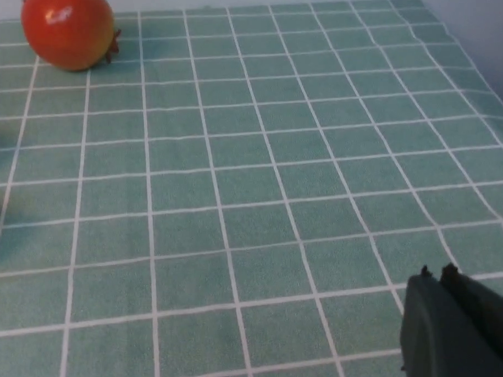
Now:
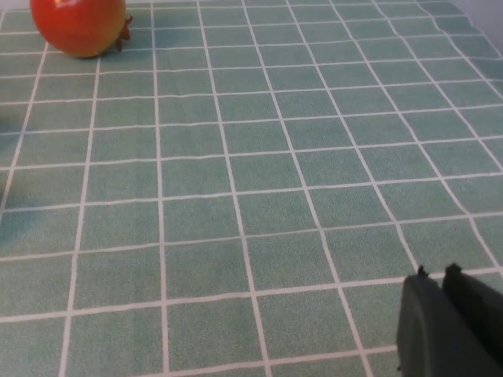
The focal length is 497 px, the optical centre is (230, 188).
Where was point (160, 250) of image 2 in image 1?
[151, 264]
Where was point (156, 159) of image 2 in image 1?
[145, 173]
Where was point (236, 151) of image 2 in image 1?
[221, 165]
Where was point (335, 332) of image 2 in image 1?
[312, 341]
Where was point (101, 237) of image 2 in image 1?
[95, 251]
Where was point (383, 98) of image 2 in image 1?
[361, 110]
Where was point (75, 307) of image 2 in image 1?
[72, 320]
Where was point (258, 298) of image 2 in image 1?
[242, 309]
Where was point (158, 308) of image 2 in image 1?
[150, 320]
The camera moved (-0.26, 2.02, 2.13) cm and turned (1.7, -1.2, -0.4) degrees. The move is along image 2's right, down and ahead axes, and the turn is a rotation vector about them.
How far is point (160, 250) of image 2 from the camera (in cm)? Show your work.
Match in image 1: (151, 264)
Lens distortion: small
Corrected for the turn = (151, 264) rotated by (-1.7, 1.2, 0.4) degrees = (161, 278)
Disparity in y = 278 - 250 = 28 px
Pixels from centre = 278 - 188 = 90 px
Depth = (focal length × move down - pixels from centre × move ahead) / disparity = (497 × 2.02 - 90 × 2.13) / 28 = (1003.94 - 191.7) / 28 = 812.24 / 28 = 29.0 cm
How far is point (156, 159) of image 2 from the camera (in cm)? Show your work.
Match in image 1: (145, 173)
Lens distortion: small
Corrected for the turn = (145, 173) rotated by (-1.7, 1.2, 0.4) degrees = (156, 187)
Disparity in y = 187 - 159 = 28 px
Pixels from centre = 187 - 188 = -1 px
Depth = (focal length × move down - pixels from centre × move ahead) / disparity = (497 × 2.02 - (-1) × 2.13) / 28 = (1003.94 - (-2.13)) / 28 = 1006.07 / 28 = 35.9 cm
